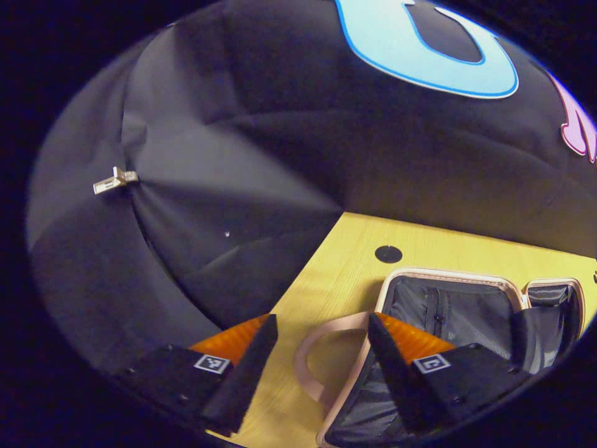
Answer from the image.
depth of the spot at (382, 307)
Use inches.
7.9

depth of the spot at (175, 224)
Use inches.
14.3

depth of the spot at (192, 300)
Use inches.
15.4

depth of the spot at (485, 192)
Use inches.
9.7

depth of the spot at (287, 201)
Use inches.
17.6

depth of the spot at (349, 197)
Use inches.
17.1

